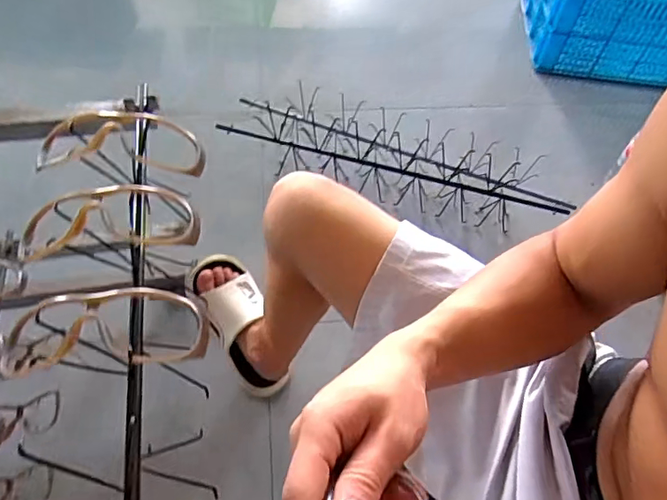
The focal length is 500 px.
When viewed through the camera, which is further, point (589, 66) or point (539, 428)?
point (589, 66)

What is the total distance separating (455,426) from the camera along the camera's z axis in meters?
0.479

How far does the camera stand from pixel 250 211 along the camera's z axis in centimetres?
116.9

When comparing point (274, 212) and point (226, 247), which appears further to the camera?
point (226, 247)

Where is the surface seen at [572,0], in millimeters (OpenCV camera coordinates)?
(586, -614, 1206)

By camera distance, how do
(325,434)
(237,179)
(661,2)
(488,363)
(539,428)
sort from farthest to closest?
(661,2), (237,179), (539,428), (488,363), (325,434)

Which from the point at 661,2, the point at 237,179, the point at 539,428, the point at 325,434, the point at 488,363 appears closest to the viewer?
the point at 325,434

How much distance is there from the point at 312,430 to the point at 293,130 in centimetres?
86.2

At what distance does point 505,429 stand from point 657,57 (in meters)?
1.328

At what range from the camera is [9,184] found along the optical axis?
3.213 ft

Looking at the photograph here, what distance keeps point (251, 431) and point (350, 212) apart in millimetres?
468

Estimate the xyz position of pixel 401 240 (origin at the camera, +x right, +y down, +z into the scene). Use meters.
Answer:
(0.065, -0.009, 0.478)

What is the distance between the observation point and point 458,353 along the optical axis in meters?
0.333

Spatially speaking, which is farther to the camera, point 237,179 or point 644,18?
point 644,18

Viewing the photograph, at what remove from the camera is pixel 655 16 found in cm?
126.2

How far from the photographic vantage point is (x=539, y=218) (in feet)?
3.320

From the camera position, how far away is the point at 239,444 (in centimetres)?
78.3

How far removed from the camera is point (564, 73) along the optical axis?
4.435ft

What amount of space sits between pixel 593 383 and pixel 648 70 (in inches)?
49.91

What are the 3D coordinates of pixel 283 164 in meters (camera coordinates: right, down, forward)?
(-0.108, -0.185, 1.093)

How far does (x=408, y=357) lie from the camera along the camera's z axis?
302 millimetres

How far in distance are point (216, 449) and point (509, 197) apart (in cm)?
71.0

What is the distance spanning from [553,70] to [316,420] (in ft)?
4.531
